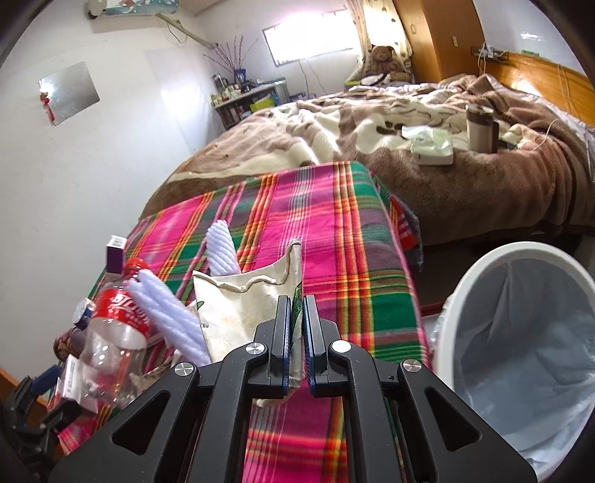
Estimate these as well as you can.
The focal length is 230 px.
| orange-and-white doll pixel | not in this picture |
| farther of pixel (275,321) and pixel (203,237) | pixel (203,237) |
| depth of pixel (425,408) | 0.044 meters |
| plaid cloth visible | yes |
